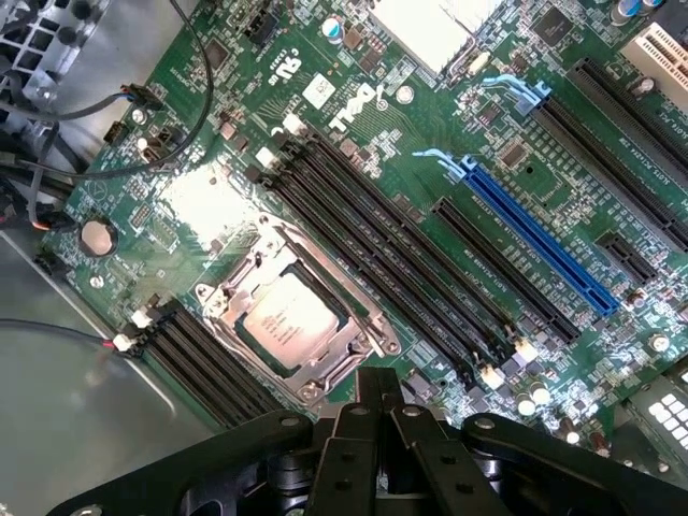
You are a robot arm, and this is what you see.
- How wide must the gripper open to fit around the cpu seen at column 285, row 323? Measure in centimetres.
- About 3.8 centimeters.
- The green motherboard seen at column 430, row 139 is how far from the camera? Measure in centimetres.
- About 19.8 centimeters.
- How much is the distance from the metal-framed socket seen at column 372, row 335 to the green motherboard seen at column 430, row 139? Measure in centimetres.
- About 10.1 centimeters.
